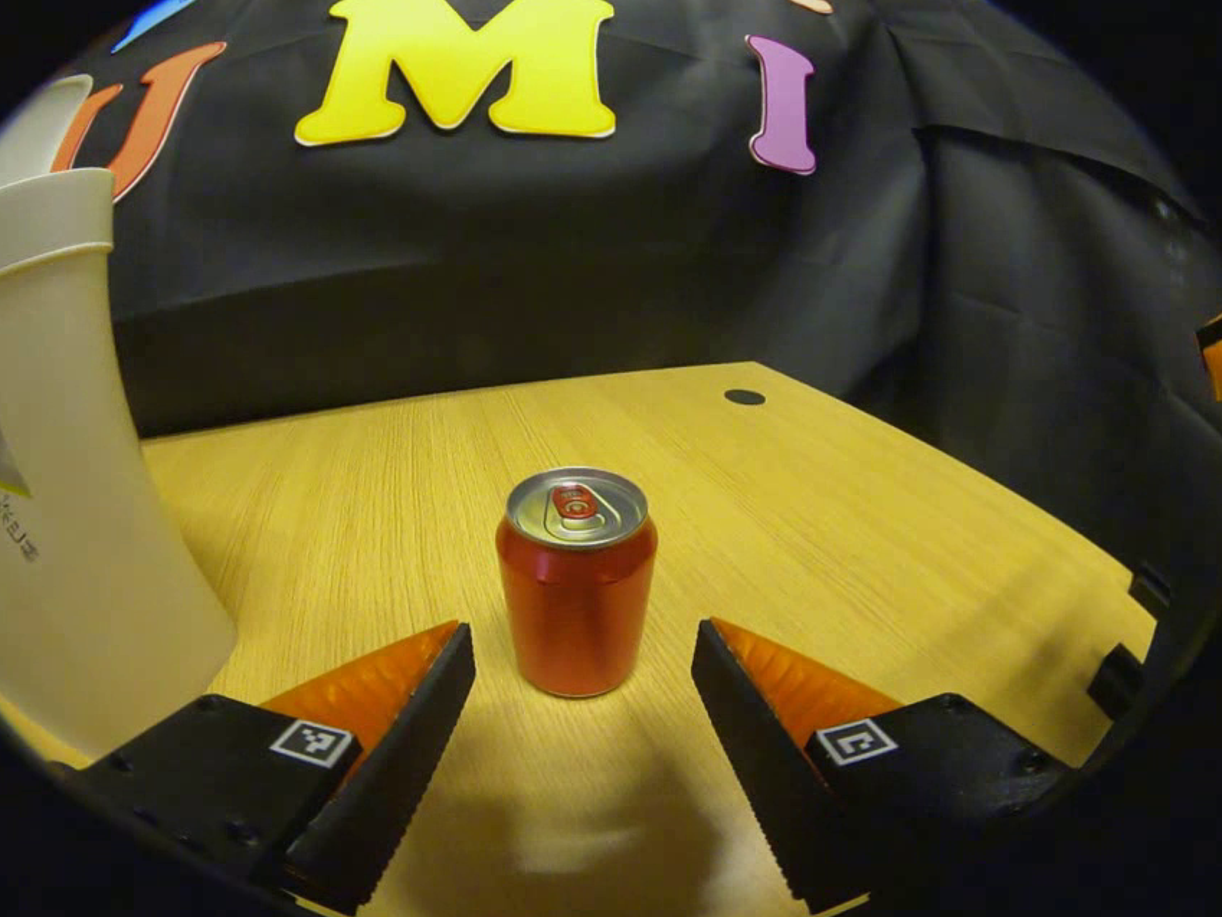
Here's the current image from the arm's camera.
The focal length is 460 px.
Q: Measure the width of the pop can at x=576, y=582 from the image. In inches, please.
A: 2.2 in
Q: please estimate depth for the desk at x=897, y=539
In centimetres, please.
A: 29.6 cm
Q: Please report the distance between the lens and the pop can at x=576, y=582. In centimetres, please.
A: 15.1 cm
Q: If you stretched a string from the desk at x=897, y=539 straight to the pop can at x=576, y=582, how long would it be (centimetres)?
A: 28.7 cm
